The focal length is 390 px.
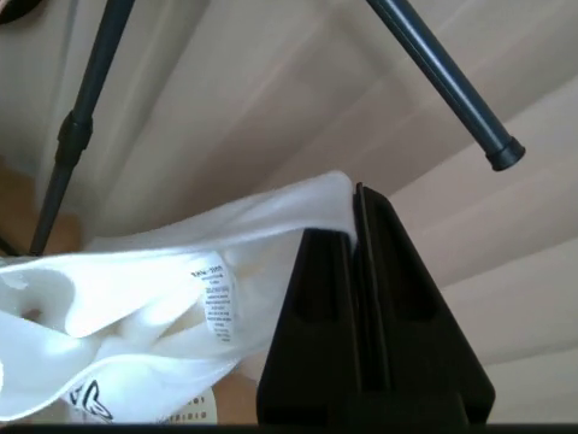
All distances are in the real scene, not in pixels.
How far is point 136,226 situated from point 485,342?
0.918 m

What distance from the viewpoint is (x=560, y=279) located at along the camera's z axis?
0.550m

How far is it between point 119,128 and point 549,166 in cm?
88.8

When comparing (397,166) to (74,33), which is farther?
(74,33)

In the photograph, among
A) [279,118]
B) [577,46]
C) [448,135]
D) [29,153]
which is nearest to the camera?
[577,46]

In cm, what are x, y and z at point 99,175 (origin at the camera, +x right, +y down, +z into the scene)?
(-51.3, -11.3, 110.5)

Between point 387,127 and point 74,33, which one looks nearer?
point 387,127

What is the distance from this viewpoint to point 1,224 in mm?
1168

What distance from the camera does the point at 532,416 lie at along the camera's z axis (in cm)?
74.5

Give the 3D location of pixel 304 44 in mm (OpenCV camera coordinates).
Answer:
(23, -259, 587)

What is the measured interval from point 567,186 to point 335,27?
377 millimetres

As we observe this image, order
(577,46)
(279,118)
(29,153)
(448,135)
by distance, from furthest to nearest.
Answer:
(29,153)
(279,118)
(448,135)
(577,46)

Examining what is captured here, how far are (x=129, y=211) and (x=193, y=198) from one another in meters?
0.238

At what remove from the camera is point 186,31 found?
2.218 feet

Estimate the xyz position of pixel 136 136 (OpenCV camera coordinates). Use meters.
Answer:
(-0.330, -0.174, 0.881)

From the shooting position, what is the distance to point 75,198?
1.245m

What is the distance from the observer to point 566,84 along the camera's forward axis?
16.57 inches

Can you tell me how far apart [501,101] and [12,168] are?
135.2 centimetres

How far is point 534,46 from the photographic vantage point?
1.387ft

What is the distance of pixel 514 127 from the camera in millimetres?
470

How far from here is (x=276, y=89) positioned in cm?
65.6

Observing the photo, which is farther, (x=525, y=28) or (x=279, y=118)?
(x=279, y=118)

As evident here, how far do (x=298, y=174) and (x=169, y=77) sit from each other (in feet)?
0.970
